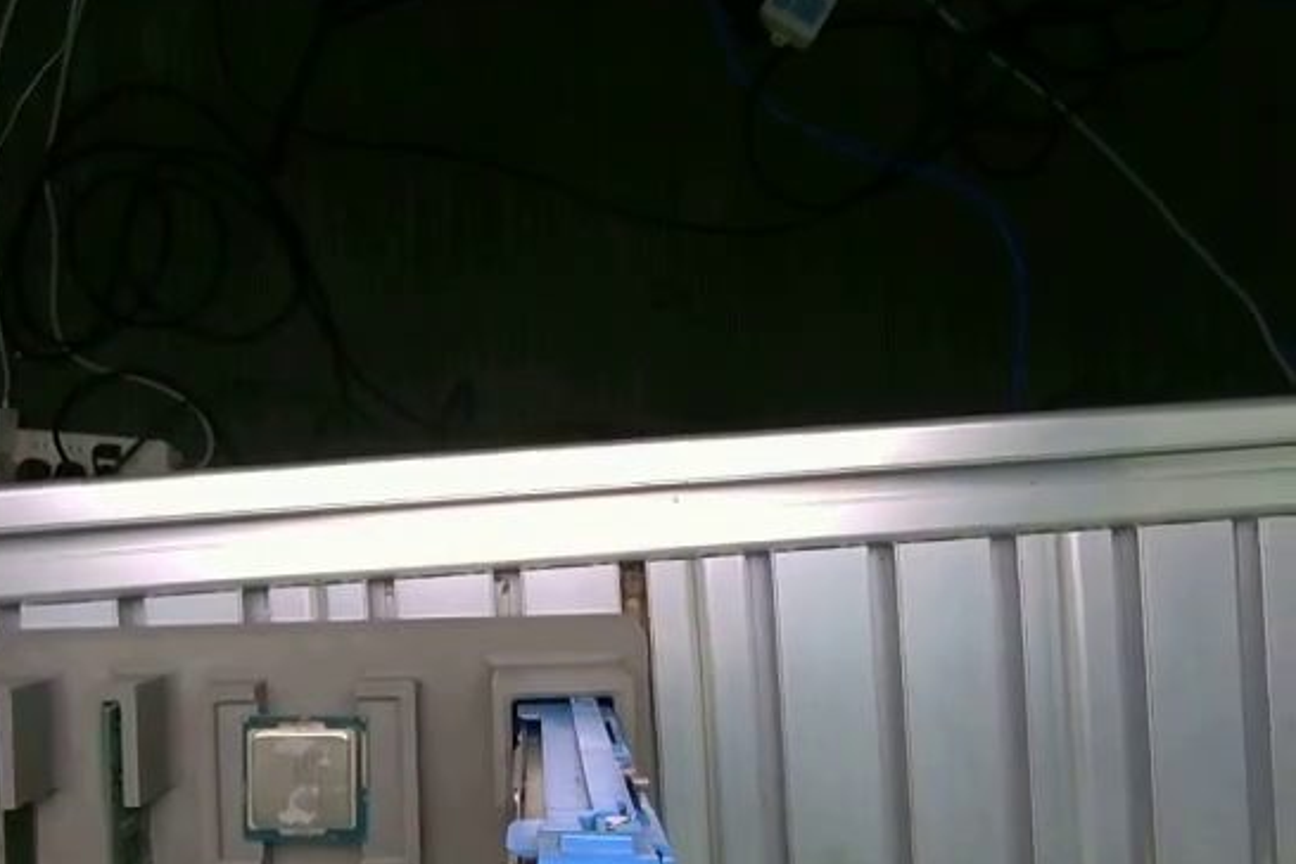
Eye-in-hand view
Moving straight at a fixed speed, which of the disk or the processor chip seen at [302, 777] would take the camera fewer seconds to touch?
The disk.
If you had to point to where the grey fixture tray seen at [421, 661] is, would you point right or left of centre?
Left.
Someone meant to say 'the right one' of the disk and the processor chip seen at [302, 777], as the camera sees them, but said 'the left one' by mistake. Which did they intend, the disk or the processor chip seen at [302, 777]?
The disk.
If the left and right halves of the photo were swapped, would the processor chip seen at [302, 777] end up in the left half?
No.
